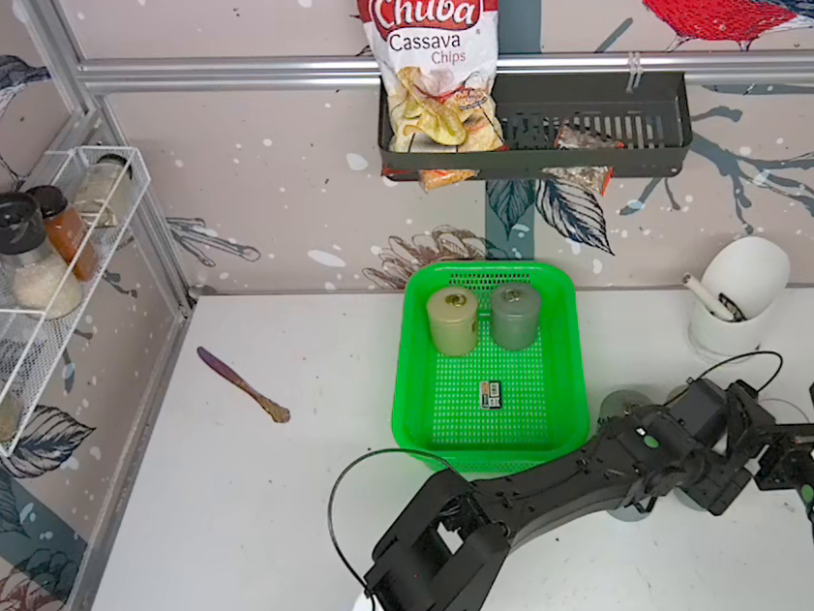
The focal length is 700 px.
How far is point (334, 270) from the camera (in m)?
1.239
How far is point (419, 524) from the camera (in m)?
0.598
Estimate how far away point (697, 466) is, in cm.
79.4
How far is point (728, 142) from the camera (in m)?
1.088
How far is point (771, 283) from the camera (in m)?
1.053
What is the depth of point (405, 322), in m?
1.054
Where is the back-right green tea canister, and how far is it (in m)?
(513, 304), 1.086 m
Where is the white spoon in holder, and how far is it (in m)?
(719, 309), 1.064 m
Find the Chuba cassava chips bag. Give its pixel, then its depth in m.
(436, 65), 0.851 m
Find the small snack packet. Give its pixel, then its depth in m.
(574, 138), 0.925 m
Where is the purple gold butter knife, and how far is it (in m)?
(279, 413), 1.066 m
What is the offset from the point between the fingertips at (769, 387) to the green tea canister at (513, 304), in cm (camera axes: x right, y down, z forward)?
-24.2, -10.8, 37.9
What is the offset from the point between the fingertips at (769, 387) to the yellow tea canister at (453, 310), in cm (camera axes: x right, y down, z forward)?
-33.4, -9.9, 37.8
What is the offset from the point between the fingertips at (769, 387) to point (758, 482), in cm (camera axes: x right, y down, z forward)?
-3.5, 8.4, -6.1
